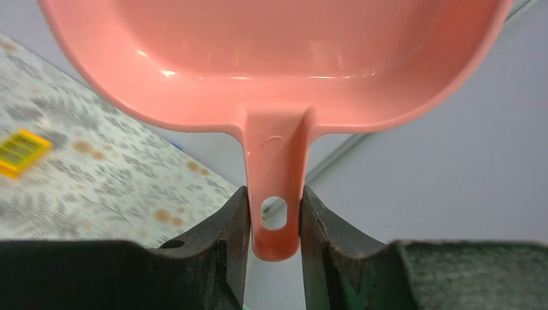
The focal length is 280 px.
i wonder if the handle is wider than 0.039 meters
No.
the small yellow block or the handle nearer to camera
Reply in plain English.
The handle is nearer.
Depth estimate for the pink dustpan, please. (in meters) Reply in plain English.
Estimated at 0.118 meters.
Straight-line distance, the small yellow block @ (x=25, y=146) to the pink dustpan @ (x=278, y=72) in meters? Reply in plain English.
They're about 0.716 meters apart.
